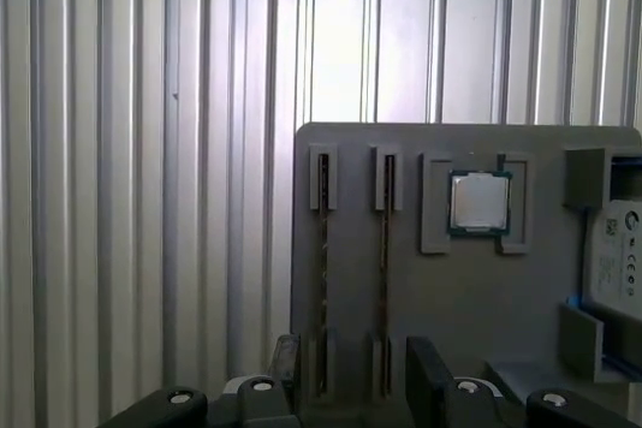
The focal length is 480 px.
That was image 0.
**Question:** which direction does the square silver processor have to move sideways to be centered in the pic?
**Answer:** Left

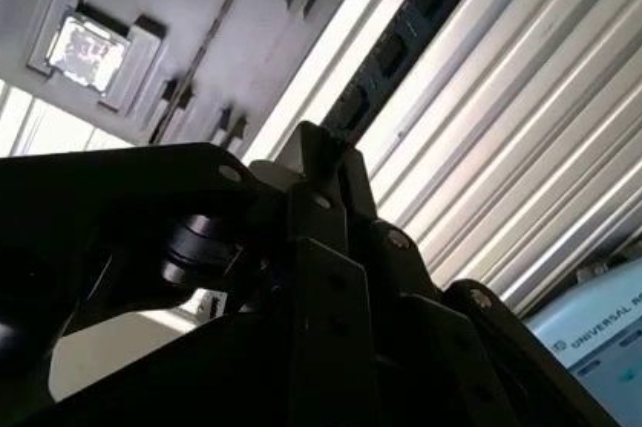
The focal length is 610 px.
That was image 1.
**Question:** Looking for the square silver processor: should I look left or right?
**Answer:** Left

